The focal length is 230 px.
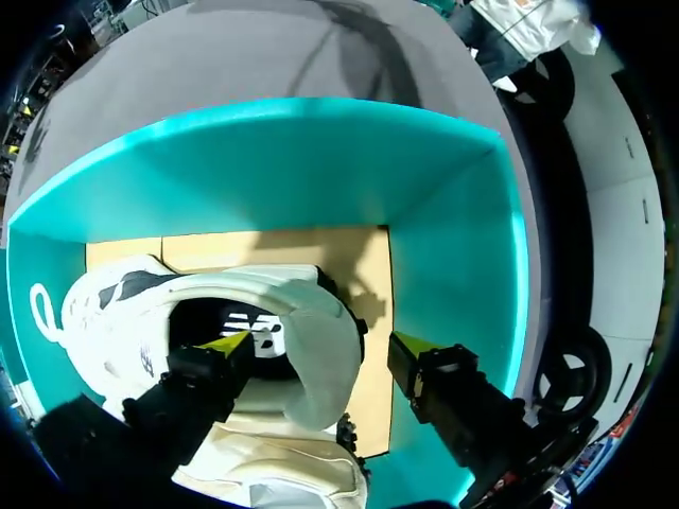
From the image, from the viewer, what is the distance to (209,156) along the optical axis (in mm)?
67

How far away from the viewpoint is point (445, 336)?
11.7 cm

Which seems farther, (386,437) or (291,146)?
(386,437)

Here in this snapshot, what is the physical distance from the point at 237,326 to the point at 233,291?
0.179 ft

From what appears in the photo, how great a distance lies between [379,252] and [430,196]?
80 millimetres

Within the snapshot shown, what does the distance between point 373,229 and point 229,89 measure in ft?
0.752

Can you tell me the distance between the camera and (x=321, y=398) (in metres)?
0.066

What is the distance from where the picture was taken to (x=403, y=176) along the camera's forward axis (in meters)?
0.100

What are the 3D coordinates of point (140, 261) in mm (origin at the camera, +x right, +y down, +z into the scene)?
(-178, 7, 152)

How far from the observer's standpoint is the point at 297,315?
0.083 metres

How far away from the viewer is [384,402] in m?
0.189

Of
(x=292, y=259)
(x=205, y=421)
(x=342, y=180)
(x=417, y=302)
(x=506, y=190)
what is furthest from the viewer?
(x=292, y=259)

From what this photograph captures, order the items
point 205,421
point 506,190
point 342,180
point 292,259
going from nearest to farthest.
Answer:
point 205,421 < point 506,190 < point 342,180 < point 292,259

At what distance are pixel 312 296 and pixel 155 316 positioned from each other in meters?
0.077

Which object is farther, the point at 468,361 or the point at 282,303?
the point at 282,303

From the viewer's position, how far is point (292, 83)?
19.8cm

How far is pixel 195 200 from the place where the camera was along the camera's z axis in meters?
0.104

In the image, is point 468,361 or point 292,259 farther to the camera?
point 292,259

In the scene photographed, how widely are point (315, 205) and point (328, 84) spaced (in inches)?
7.04

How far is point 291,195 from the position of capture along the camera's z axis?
115 mm

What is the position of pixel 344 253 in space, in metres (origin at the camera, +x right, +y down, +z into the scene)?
(0.010, 0.000, 0.191)

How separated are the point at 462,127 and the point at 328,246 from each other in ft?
0.465

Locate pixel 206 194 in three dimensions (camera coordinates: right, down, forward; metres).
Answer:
(-0.064, -0.030, 0.099)
